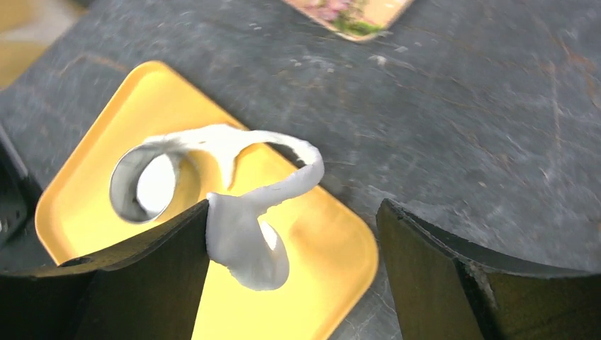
Query: Give the sideways direction in the photo in which the yellow board seen at (157, 105) must be moved to align with the gripper.
Result: right
Query: If the white dough seen at (157, 180) were slid to the yellow board seen at (157, 105), which way would it move in the image, down or up?
Result: up
Query: Gripper needs to line up with the white dough seen at (157, 180). Right or left?
Result: left
